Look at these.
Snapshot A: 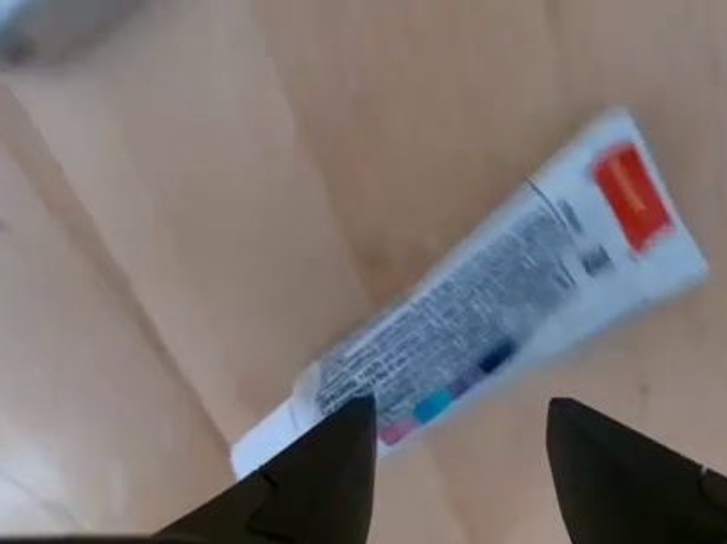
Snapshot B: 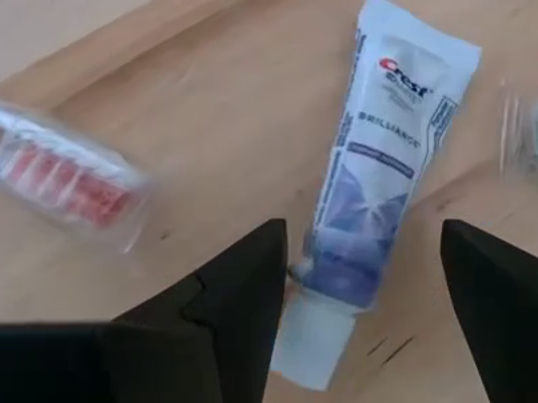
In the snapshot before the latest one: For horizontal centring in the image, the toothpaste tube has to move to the left.
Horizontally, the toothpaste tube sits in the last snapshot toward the right.
